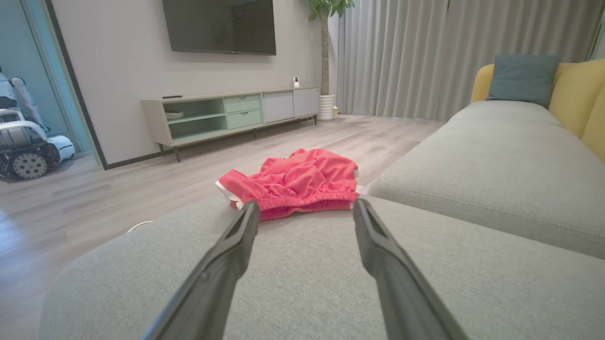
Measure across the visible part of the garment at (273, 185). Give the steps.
Actual size ≈ 24.8 cm
Endpoints: (223, 192), (354, 175)
Size in pixels = √((354 − 223)² + (192 − 175)²) = 132 px
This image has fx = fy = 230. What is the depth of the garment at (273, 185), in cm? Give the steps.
Distance = focal length × actual size ÷ size in pixels = 230 × 24.8 ÷ 132 = 43.2 cm
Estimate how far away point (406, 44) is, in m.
3.230
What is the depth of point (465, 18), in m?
2.731
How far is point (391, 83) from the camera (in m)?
3.521
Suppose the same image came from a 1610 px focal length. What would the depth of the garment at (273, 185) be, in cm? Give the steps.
Distance = focal length × actual size ÷ size in pixels = 1610 × 24.8 ÷ 132 = 302.5 cm
